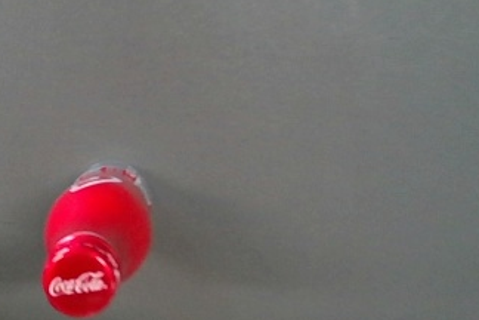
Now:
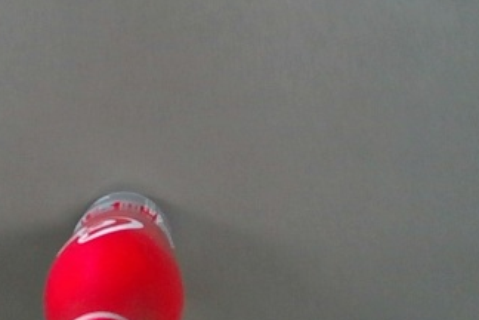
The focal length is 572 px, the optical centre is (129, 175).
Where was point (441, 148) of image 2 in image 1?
[384, 150]
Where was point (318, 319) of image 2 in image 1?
[282, 298]
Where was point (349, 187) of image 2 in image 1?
[306, 184]
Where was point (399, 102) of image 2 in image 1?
[348, 112]
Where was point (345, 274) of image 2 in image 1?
[304, 259]
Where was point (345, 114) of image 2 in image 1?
[301, 122]
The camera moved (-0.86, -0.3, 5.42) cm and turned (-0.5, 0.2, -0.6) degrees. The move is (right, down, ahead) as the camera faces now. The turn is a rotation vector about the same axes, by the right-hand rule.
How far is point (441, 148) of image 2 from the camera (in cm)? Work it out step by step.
Match in image 1: (384, 150)
Lens distortion: small
With the camera's turn undone = (384, 150) rotated by (0.5, -0.2, 0.6) degrees = (382, 148)
Parallax in x = 382 - 441 = -59 px
Pixels from centre = 382 - 129 = 253 px
Depth = (focal length * move right - pixels from centre * move ahead) / parallax = (572 * (-0.86) - 253 * 5.42) / (-59) = (-491.92 - 1371.26) / (-59) = -1863.18 / (-59) = 31.6 cm
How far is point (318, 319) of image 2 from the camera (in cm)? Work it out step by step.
Match in image 1: (282, 298)
Lens distortion: small
With the camera's turn undone = (282, 298) rotated by (0.5, -0.2, 0.6) degrees = (278, 294)
Parallax in x = 278 - 318 = -40 px
Pixels from centre = 278 - 129 = 149 px
Depth = (focal length * move right - pixels from centre * move ahead) / parallax = (572 * (-0.86) - 149 * 5.42) / (-40) = (-491.92 - 807.58) / (-40) = -1299.5 / (-40) = 32.5 cm
